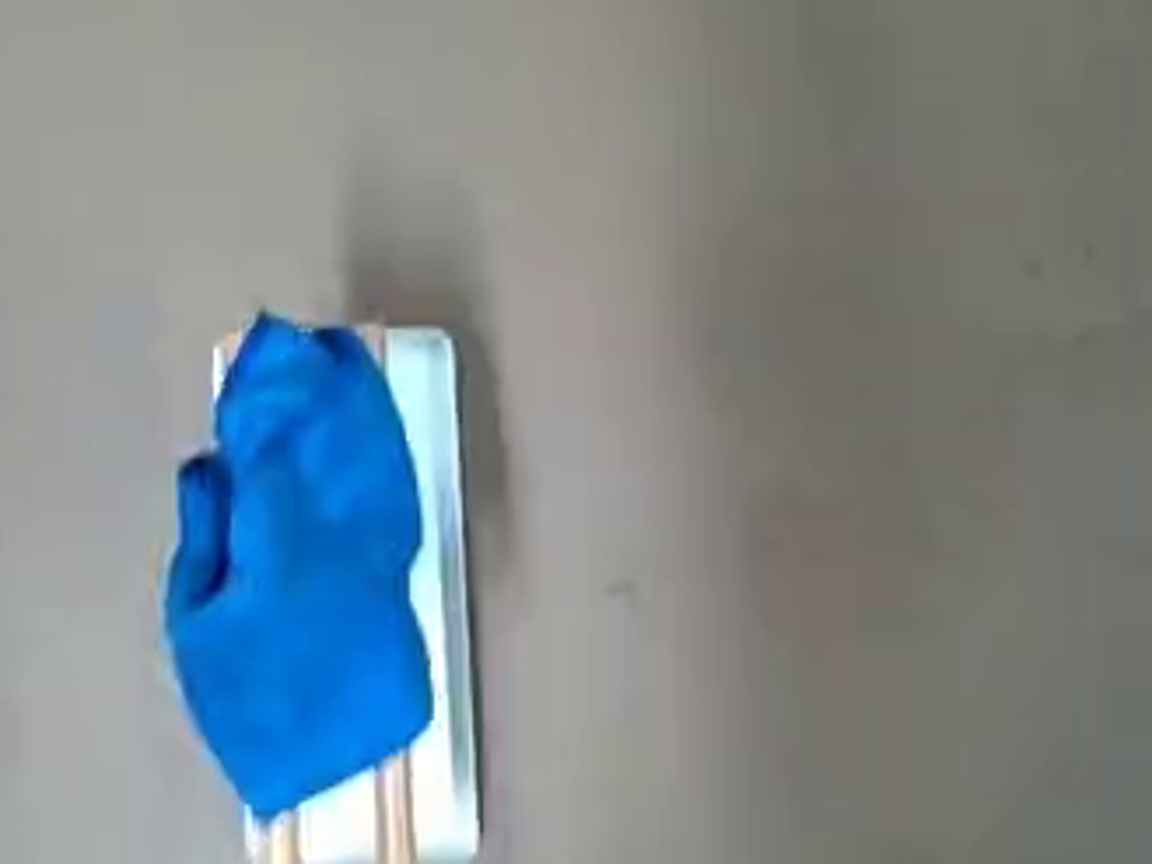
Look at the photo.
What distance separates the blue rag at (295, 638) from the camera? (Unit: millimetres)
Looks like 443mm.
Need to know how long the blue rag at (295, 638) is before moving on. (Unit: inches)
Somewhere around 6.4in.
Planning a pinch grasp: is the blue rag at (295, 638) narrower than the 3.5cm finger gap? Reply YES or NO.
NO
